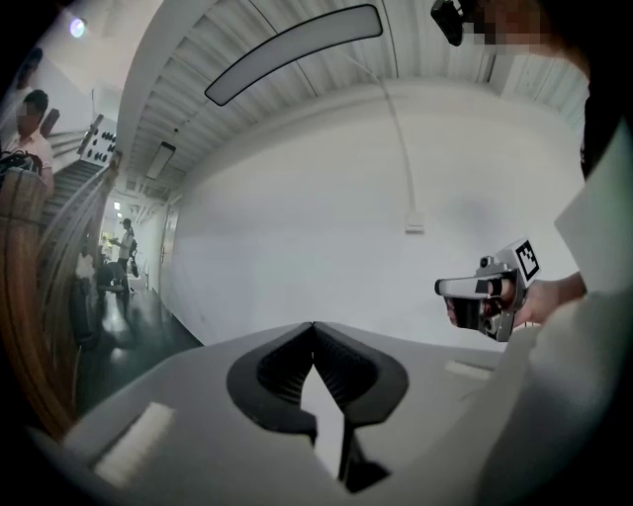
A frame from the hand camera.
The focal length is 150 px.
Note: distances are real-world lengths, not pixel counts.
Measured point to point, the point at 278,255 and the point at 407,276 are 76.9 cm apart.
The depth of the point at 278,255 exceeds that of the point at 407,276 by 33.4 cm.
From where the picture was taken, the point at 278,281 is about 94.7 cm away.
The photo places the point at 273,191 at a depth of 107.7 cm.
Taking depth into account, the point at 273,191 and the point at 278,281 are 67.6 cm apart.
The depth of the point at 335,116 is 93.6 cm.
Measured from the camera, the closer of the point at 347,154 and the point at 178,276 is the point at 347,154.
The distance from the point at 178,276 to the point at 335,116 is 279.1 cm.
